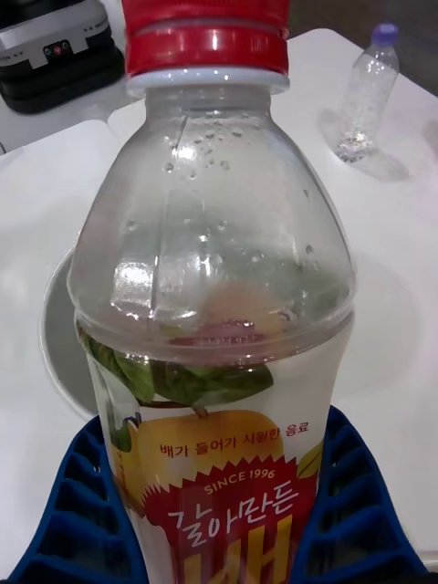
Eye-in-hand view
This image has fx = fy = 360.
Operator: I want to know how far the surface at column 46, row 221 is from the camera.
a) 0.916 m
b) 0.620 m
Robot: b) 0.620 m
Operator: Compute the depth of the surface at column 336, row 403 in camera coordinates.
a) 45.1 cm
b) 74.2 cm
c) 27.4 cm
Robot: a) 45.1 cm
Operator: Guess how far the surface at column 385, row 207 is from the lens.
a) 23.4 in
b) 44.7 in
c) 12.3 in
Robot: a) 23.4 in
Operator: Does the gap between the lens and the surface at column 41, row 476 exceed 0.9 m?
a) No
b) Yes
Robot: a) No
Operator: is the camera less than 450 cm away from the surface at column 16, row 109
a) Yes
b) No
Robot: a) Yes
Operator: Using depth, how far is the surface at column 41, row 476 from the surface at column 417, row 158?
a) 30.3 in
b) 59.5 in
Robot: a) 30.3 in
